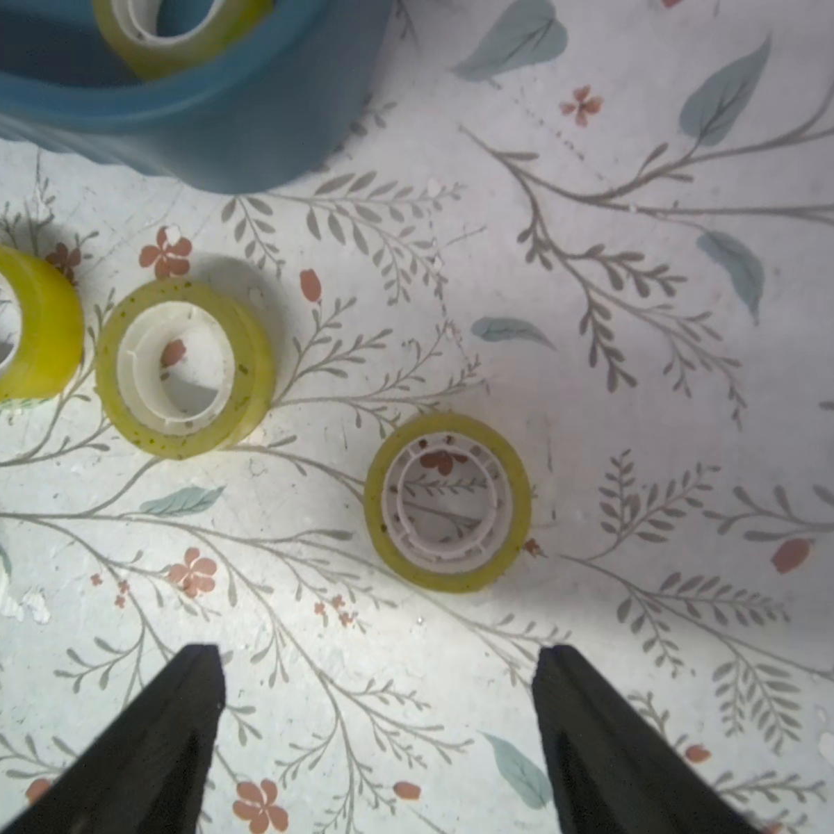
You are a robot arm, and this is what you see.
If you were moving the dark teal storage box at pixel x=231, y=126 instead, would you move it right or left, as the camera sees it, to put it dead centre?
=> right
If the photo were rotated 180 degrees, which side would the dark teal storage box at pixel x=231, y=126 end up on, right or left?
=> right
